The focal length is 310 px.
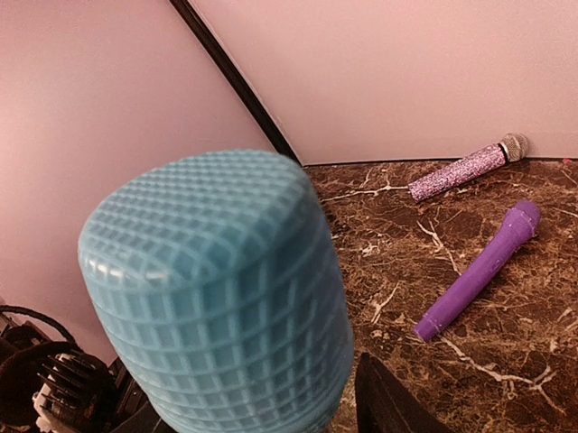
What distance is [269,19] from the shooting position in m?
0.594

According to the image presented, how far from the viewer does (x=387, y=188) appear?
59.0 cm

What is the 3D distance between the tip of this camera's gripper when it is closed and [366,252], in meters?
0.427

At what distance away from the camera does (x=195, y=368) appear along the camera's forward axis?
0.151ft

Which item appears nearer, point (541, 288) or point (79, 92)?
point (541, 288)

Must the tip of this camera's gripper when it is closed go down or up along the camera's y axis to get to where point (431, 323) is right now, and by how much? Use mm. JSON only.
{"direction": "down", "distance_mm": 69}

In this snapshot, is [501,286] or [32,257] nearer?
[501,286]

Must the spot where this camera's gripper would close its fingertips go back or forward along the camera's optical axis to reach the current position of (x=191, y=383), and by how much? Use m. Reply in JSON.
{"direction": "back", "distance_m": 0.046}

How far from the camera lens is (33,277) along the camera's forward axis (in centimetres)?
53.8

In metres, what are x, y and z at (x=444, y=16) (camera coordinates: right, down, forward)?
(0.259, -0.317, 0.371)

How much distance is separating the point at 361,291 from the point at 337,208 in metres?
0.234

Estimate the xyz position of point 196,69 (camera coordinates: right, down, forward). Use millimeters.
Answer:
(-225, -395, 745)

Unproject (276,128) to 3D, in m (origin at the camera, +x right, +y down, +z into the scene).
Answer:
(-0.011, -0.260, 0.882)

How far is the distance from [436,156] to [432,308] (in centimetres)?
38.4

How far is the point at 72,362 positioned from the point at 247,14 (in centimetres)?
74.4

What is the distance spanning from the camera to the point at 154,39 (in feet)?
2.182

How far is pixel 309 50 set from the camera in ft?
1.968

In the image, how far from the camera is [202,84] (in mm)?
762

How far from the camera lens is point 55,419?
85 millimetres

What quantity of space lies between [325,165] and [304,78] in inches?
9.53

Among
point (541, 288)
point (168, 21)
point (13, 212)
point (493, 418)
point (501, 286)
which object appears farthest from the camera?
point (168, 21)

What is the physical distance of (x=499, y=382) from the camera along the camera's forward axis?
0.232m

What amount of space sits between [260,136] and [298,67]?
0.893 feet

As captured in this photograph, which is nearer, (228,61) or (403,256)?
(403,256)

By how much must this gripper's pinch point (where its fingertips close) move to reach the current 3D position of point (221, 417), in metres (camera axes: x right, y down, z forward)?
(-0.012, -0.014, -0.043)

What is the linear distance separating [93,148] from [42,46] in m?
0.292

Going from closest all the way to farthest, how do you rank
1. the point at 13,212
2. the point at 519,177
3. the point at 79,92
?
the point at 519,177 → the point at 13,212 → the point at 79,92
